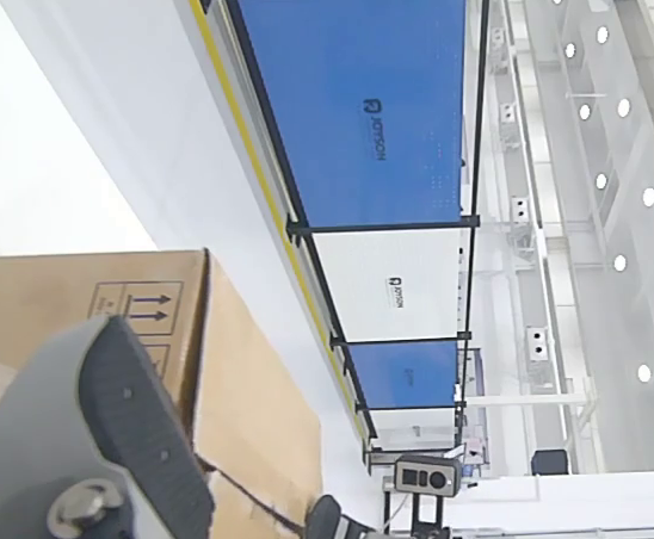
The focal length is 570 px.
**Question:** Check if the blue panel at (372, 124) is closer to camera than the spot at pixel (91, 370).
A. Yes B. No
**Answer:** B

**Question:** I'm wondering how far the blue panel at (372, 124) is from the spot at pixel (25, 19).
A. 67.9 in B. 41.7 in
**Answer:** A

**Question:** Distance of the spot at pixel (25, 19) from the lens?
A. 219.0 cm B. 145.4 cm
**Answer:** B

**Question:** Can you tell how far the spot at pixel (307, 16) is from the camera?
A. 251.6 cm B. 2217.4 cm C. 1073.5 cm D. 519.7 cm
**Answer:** A

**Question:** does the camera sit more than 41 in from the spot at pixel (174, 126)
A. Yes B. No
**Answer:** A

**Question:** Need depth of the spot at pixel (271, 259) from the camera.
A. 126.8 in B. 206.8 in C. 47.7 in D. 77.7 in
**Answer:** A

